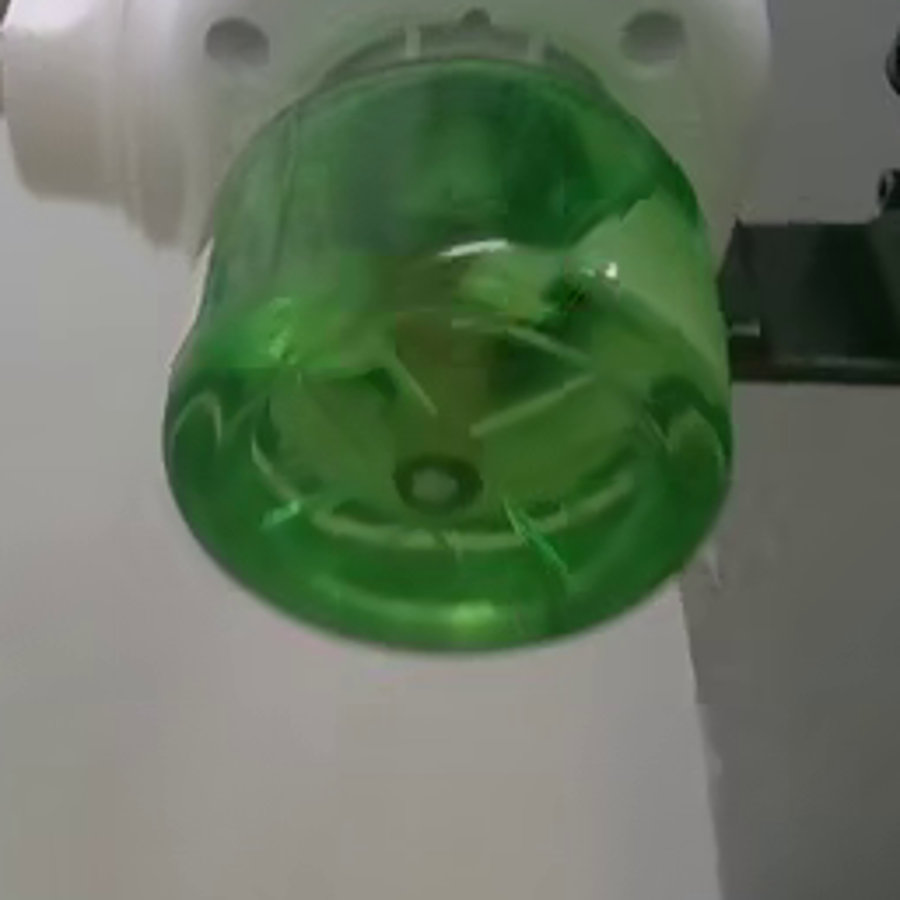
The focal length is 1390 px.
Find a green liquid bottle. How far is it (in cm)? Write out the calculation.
Pixel: (453, 386)
Opposite edges: (448, 61), (448, 649)
Apparent span = 649 - 61 = 588 px
Physical span ≈ 4.5 cm
Distance from the camera = focal length · physical span / apparent span = 1390 · 4.5 / 588 = 10.6 cm
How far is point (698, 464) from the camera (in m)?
0.103
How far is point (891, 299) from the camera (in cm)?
15.9
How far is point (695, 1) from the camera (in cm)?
10.5
